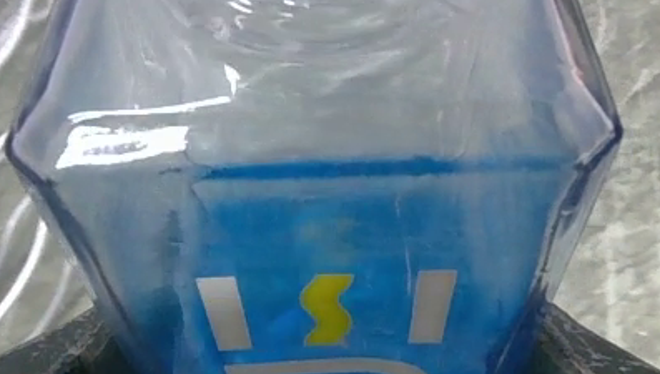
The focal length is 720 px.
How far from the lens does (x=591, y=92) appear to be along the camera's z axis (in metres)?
0.072

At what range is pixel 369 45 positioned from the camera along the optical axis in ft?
0.247

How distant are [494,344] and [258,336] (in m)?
0.032

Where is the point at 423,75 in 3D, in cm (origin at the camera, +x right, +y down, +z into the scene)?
(1.0, -1.2, 7.4)

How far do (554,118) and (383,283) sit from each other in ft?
0.090

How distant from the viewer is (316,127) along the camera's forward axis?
0.073m

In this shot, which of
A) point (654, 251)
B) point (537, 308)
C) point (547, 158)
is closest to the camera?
point (547, 158)

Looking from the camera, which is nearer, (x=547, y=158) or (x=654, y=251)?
(x=547, y=158)

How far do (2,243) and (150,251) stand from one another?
37.1 centimetres

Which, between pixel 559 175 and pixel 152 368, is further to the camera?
pixel 152 368

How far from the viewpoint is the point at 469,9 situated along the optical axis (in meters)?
0.077

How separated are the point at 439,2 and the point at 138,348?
0.057m

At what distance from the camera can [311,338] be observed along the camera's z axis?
9.1 centimetres

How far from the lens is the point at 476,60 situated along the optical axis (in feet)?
0.245

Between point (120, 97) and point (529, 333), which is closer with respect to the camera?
point (120, 97)

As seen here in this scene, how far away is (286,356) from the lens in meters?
0.094

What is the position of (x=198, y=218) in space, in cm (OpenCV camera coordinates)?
(-1.4, 0.3, 7.6)

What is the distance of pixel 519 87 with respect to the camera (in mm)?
73

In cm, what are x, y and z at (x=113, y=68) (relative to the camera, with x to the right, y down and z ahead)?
(-2.2, -1.2, 7.4)

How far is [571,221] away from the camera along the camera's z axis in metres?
0.079

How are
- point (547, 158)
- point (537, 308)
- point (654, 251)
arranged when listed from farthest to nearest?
point (654, 251) → point (537, 308) → point (547, 158)
